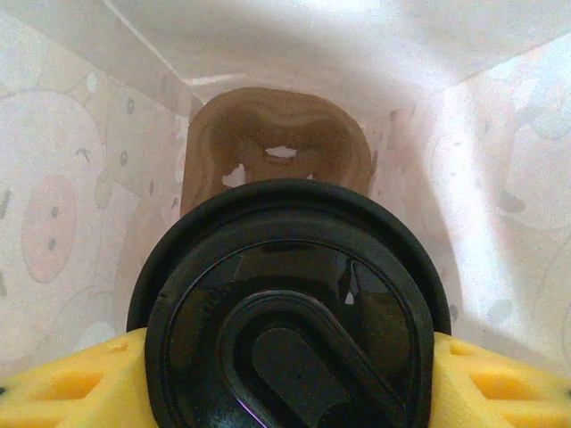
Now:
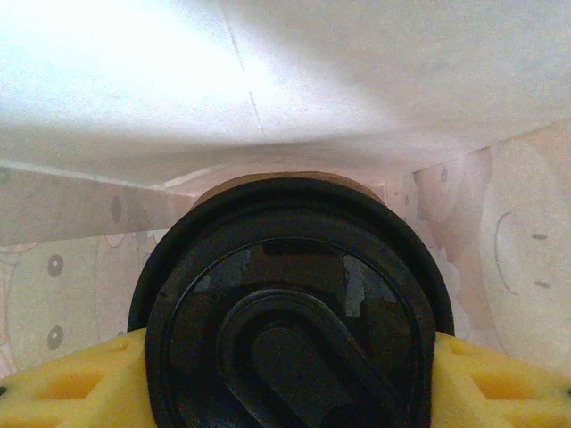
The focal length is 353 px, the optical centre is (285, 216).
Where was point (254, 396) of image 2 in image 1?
moved
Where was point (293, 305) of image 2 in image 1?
moved
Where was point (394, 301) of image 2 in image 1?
moved
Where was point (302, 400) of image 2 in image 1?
moved
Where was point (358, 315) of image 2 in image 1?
moved
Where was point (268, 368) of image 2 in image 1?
moved
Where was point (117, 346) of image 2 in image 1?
on the gripper
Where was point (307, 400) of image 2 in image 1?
moved
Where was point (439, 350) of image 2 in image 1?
on the gripper
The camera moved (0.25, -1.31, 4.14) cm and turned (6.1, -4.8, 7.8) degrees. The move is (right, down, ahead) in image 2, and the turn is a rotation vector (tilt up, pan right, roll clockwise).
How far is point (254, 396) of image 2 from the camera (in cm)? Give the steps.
In image 1: it moved, so can't triangulate
Depth: about 8.0 cm
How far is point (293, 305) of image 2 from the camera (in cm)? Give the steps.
In image 1: it moved, so can't triangulate
Depth: about 7.9 cm
